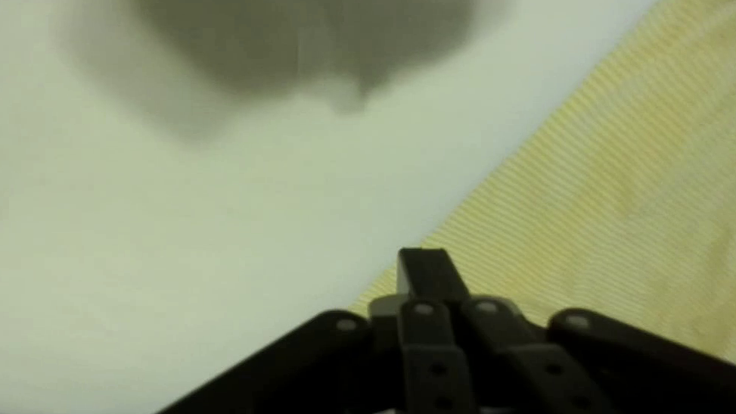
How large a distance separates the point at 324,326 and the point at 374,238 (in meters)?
0.26

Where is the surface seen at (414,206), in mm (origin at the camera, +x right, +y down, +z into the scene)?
(30, 0, 370)

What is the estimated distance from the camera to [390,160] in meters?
0.34

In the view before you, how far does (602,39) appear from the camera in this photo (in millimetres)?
367

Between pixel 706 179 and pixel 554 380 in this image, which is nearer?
pixel 554 380

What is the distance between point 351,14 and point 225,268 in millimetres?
172

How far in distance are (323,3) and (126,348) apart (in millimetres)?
258

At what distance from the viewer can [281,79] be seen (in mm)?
284

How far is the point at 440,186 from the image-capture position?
0.37m

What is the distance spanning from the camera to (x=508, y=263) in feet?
2.18

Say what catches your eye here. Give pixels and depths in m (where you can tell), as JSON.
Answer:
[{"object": "pillow", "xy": [105, 222]}, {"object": "yellow sheet", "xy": [634, 208], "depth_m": 0.671}]

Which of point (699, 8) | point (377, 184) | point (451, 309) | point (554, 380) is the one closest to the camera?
point (554, 380)

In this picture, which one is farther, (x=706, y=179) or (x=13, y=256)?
(x=706, y=179)

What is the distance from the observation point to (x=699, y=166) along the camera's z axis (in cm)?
66.7

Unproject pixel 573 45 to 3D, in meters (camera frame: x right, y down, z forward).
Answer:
(0.124, -0.098, 0.348)

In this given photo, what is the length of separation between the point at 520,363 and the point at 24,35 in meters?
0.25

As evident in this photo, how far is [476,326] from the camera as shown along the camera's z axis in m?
0.12

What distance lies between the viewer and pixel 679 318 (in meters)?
0.84
